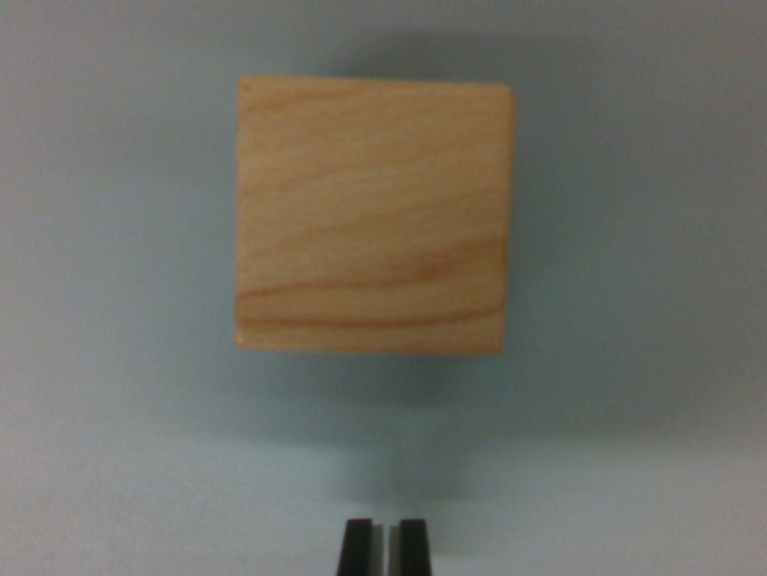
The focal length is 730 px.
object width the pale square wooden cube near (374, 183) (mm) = 44
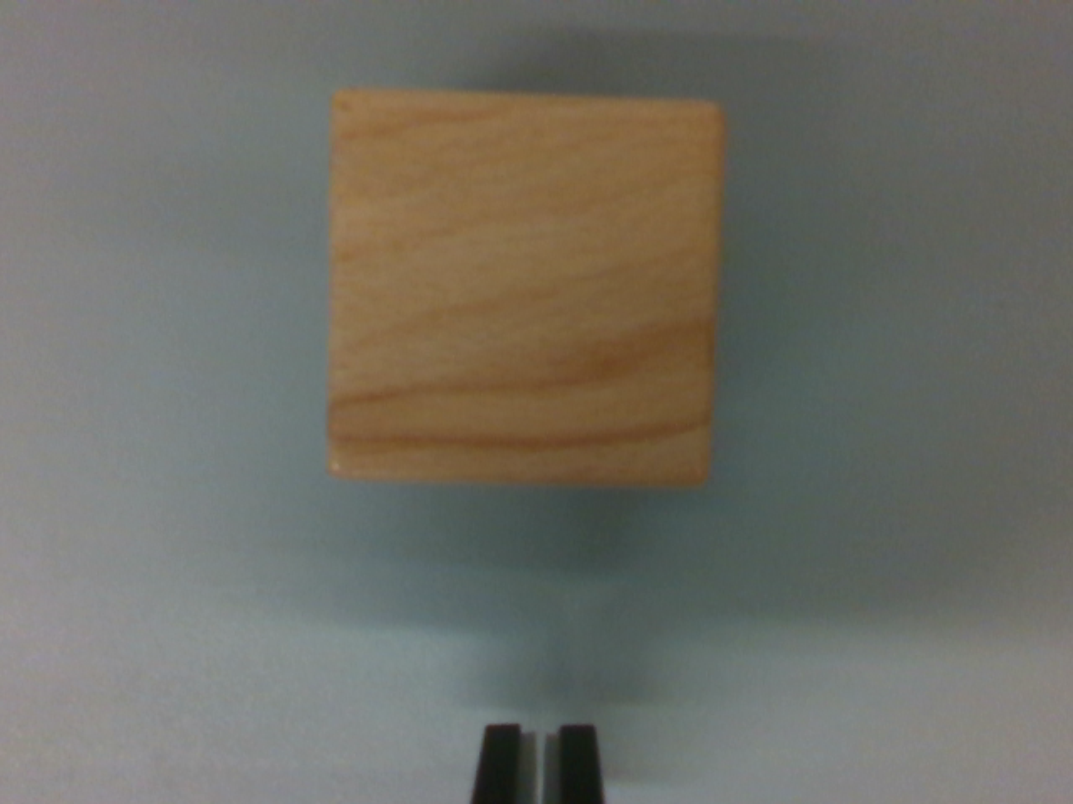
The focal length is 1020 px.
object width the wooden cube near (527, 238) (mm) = 44
